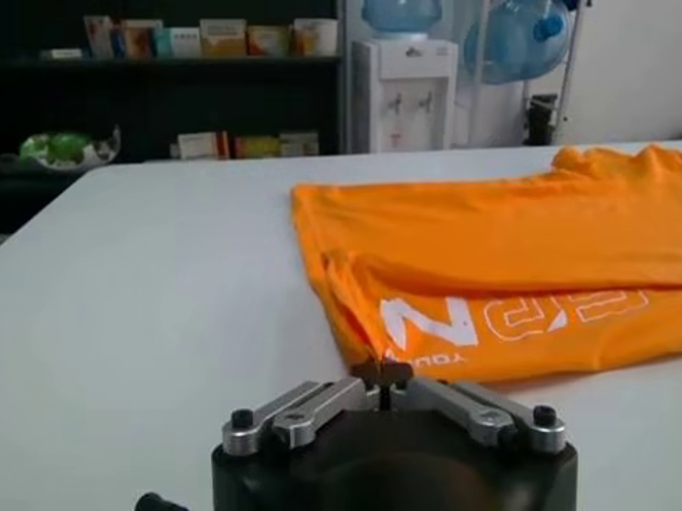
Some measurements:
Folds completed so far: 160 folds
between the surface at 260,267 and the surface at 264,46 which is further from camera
the surface at 264,46

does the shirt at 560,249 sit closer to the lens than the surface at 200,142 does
yes

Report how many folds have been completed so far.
160 folds

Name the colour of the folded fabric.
Orange

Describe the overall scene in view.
A gripper is at a piece of folded fabric with printed lettering, which lies on a flat tabletop. Behind the table are dark shelves holding small boxes and other items, along with a water dispenser and large water bottles.

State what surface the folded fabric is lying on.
A white tabletop

